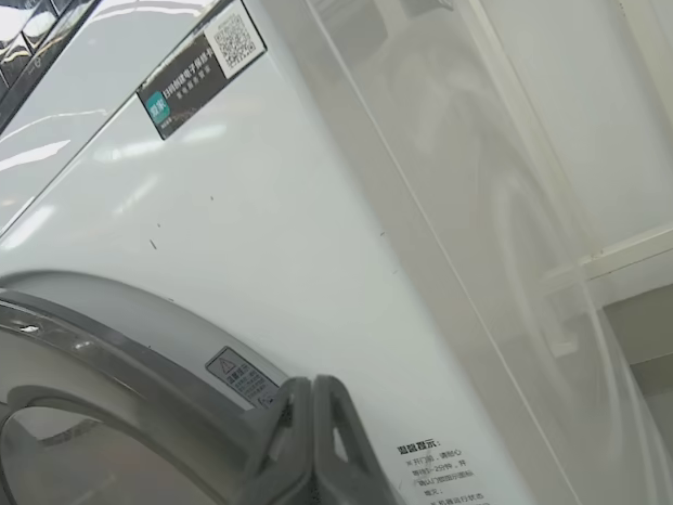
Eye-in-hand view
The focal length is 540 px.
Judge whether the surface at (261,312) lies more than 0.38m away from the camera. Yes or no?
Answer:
no
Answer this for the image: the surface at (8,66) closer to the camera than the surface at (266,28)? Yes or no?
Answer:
no
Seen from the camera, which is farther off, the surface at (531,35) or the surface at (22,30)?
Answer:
the surface at (531,35)
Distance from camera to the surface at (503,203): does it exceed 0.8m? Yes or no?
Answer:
no
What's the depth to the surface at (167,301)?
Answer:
0.262m
